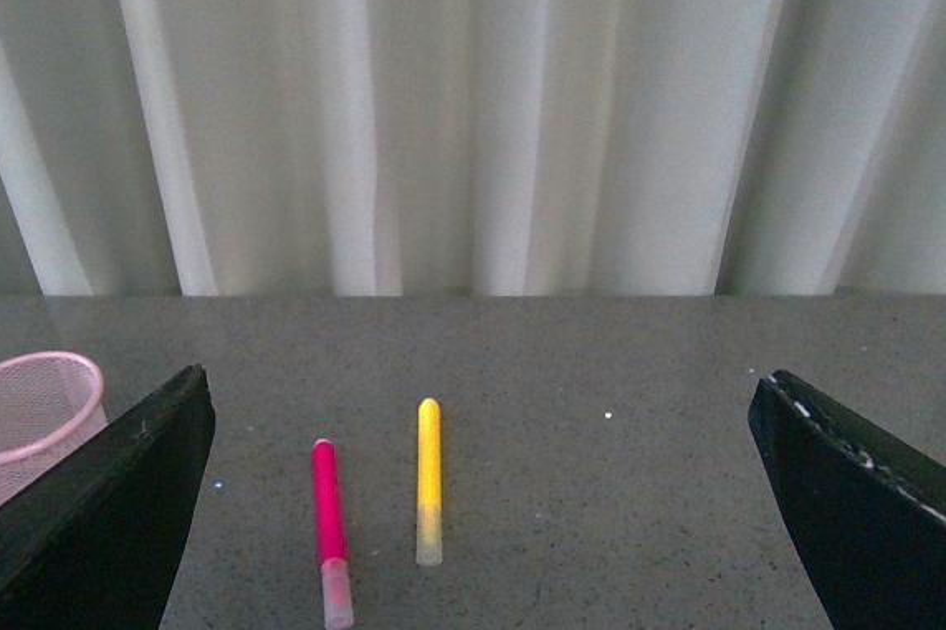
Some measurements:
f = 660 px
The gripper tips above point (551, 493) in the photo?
yes
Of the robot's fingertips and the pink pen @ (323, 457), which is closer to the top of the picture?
the robot's fingertips
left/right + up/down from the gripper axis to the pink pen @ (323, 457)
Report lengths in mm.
left 73; down 283
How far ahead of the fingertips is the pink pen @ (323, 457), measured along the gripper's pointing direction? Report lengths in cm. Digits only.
23.9
